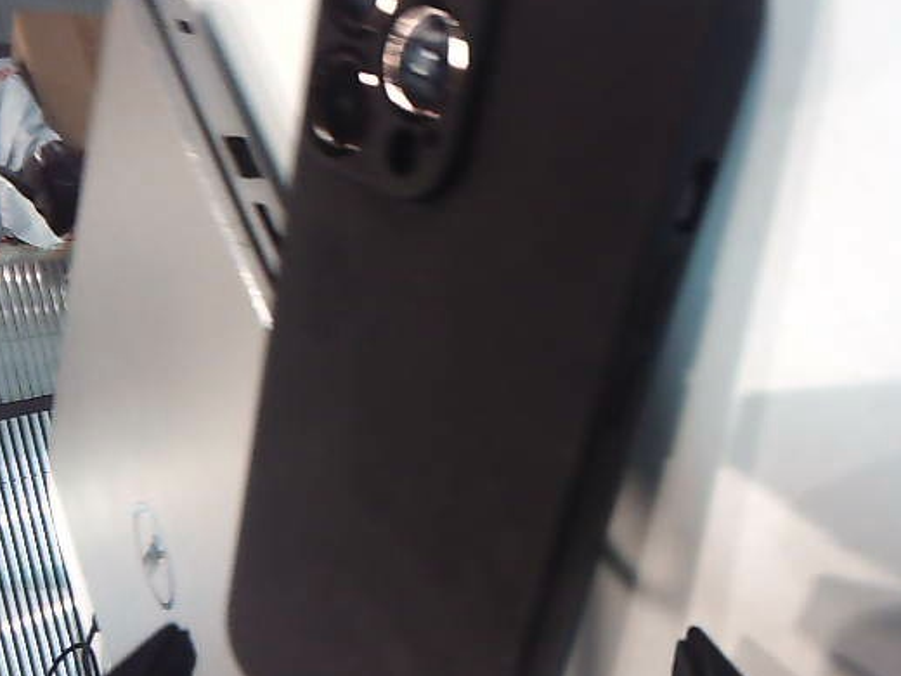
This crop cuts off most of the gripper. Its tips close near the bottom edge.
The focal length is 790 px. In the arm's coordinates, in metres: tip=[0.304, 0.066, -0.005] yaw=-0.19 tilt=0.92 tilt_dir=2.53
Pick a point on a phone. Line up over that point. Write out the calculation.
Phone: at (525, 96)
Going straight down, the gripper lands at: (665, 557)
Error right in the picture ≈ -0.017 m
Error up in the picture ≈ 0.067 m
Picture right, in the arm's axes = (cos(yaw), sin(yaw)) = (cos(-0.19), sin(-0.19)) = (0.982, -0.189)
Picture up, in the arm's axes = (-sin(yaw), cos(yaw)) = (0.189, 0.982)
Move = error right × picture right + error up × picture up = -0.017 × (0.982, -0.189) + 0.067 × (0.189, 0.982) = (-0.004, 0.069) m
Target = tip + move = (0.304, 0.066) + (-0.004, 0.069) = (0.300, 0.135) m
Length of the move = √((-0.004)² + 0.069²) = 0.069 m
Lined up to begin with (within 0.02 m)? 0.069 ≥ 0.02, so no
